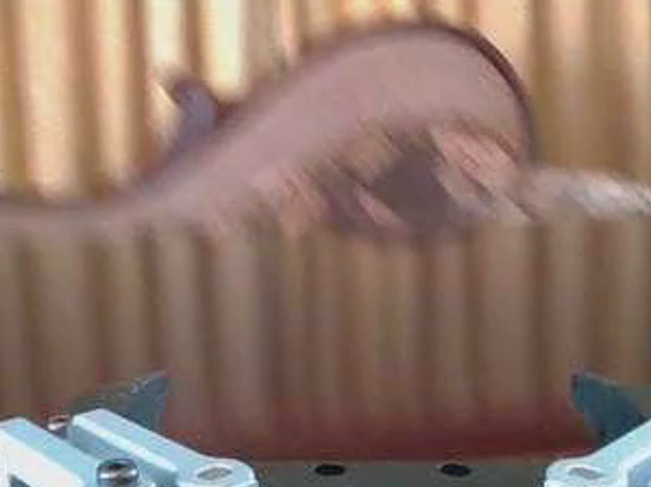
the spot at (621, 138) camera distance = 2.54 meters.
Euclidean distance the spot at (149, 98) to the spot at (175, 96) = 0.52 meters.
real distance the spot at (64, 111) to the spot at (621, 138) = 1.63 meters.
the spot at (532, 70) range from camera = 2.49 meters.
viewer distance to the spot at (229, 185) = 1.87 meters.
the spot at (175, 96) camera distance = 1.88 meters.
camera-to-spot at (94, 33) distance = 2.34 meters.
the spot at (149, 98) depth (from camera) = 2.37 meters.
